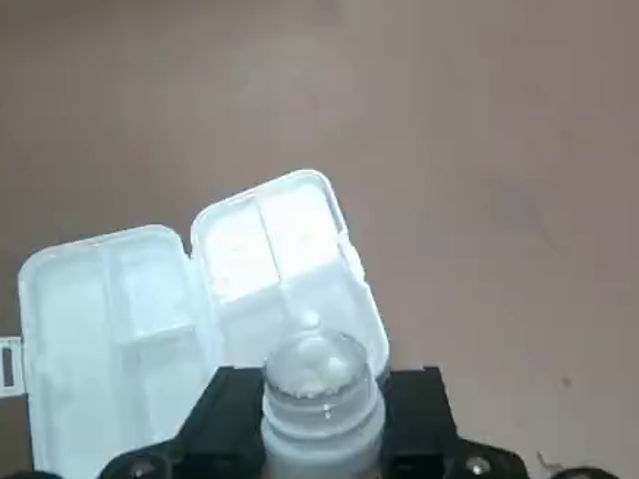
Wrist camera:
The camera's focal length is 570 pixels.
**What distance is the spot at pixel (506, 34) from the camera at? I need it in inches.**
13.0in.

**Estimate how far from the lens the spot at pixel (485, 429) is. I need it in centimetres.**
25.3cm.

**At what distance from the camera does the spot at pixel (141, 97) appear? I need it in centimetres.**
33.9cm.

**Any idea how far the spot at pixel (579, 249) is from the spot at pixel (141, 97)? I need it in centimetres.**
26.0cm.

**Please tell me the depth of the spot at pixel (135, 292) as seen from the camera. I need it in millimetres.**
279mm.

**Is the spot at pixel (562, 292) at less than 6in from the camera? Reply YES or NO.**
NO.

